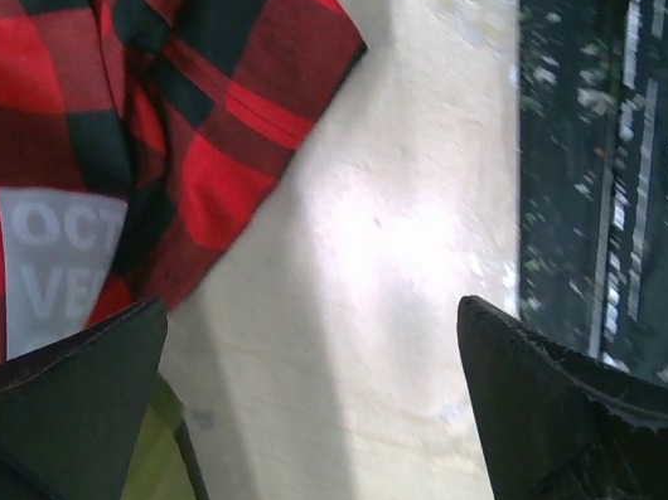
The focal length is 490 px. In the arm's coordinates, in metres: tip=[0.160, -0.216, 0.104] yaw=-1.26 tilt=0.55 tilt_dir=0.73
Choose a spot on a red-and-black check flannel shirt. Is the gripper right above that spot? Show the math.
Red-and-black check flannel shirt: at (150, 63)
Spot straight below the gripper: (365, 217)
Error right in the image ≈ -0.076 m
Error up in the image ≈ 0.070 m
Image right, in the arm's axes = (cos(yaw), sin(yaw)) = (cos(-1.26), sin(-1.26)) = (0.306, -0.952)
Image up, in the arm's axes = (-sin(yaw), cos(yaw)) = (0.952, 0.306)
Move = error right × image right + error up × image up = -0.076 × (0.306, -0.952) + 0.070 × (0.952, 0.306) = (0.043, 0.094) m
New position = tip + move = (0.160, -0.216) + (0.043, 0.094) = (0.203, -0.122) m
Distance to move = √(0.043² + 0.094²) = 0.103 m
Lined up (within 0.02 m)? 0.103 ≥ 0.02, so no
